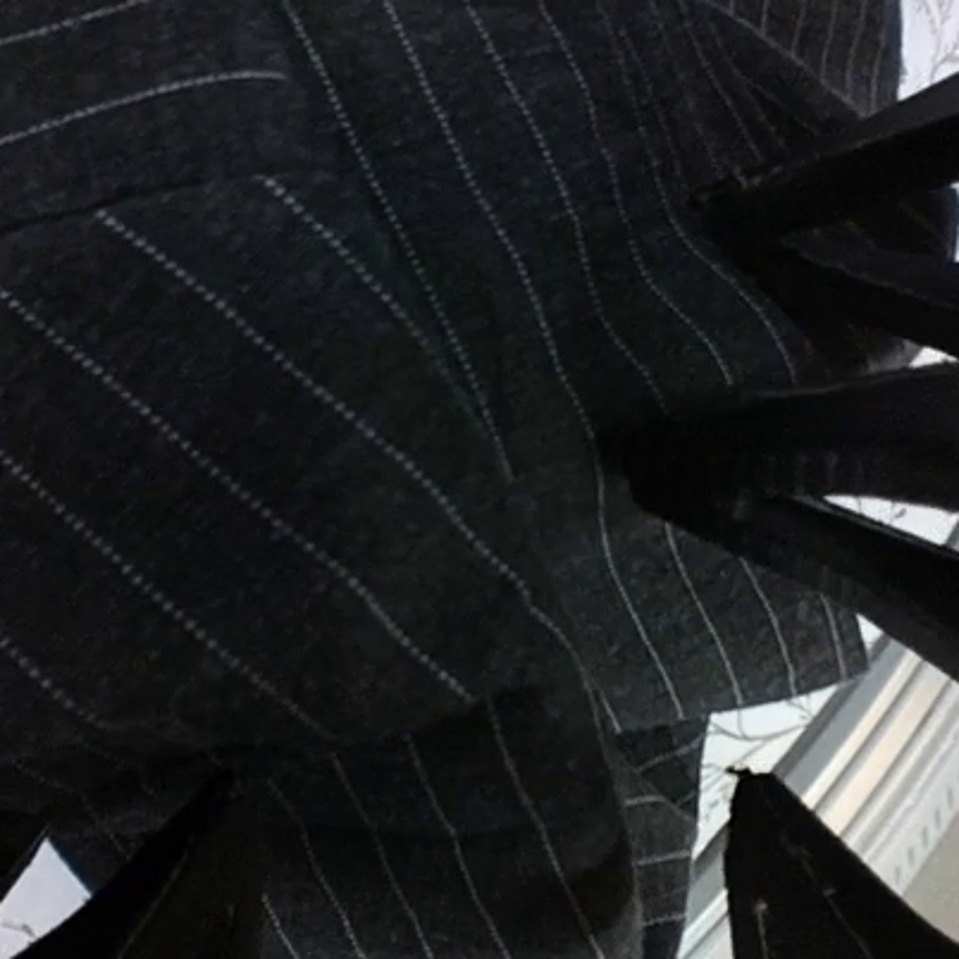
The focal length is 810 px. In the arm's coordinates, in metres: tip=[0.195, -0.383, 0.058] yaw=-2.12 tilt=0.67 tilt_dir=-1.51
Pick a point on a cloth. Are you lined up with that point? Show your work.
Cloth: at (220, 251)
Where the gripper would land if lowered vertically: (494, 813)
Error right in the picture ≈ -0.031 m
Error up in the picture ≈ 0.068 m
Picture right, in the arm's axes = (cos(yaw), sin(yaw)) = (cos(-2.12), sin(-2.12)) = (-0.522, -0.853)
Picture up, in the arm's axes = (-sin(yaw), cos(yaw)) = (0.853, -0.522)
Move = error right × picture right + error up × picture up = -0.031 × (-0.522, -0.853) + 0.068 × (0.853, -0.522) = (0.074, -0.009) m
Goal = tip + move = (0.195, -0.383) + (0.074, -0.009) = (0.269, -0.392) m
Distance to move = √(0.074² + (-0.009)²) = 0.075 m
Lined up (within 0.02 m)? 0.075 ≥ 0.02, so no
